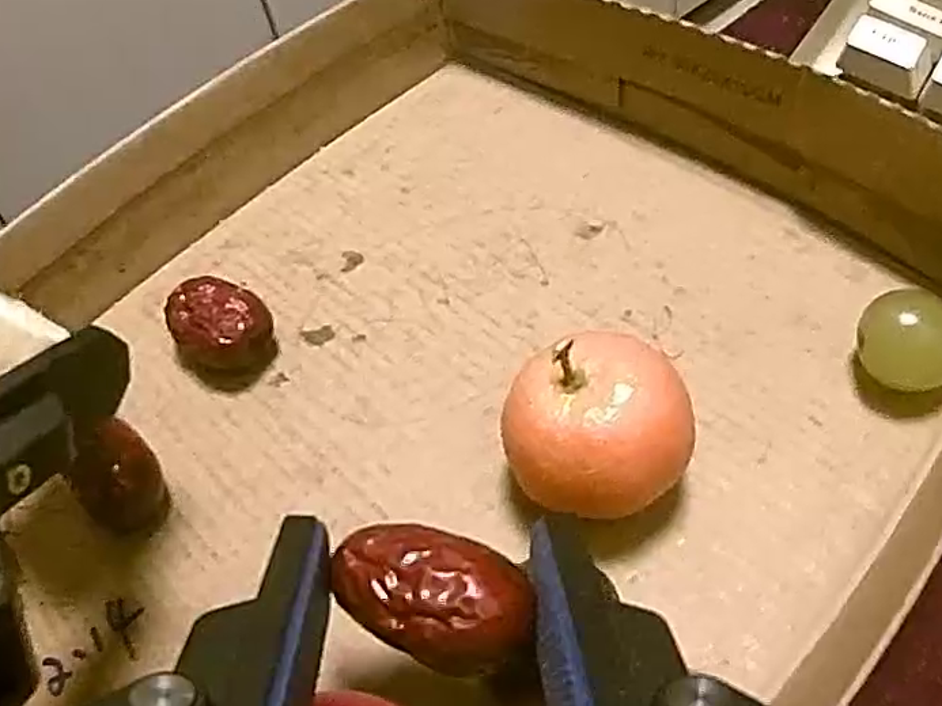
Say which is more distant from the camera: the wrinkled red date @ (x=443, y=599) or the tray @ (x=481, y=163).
The tray.

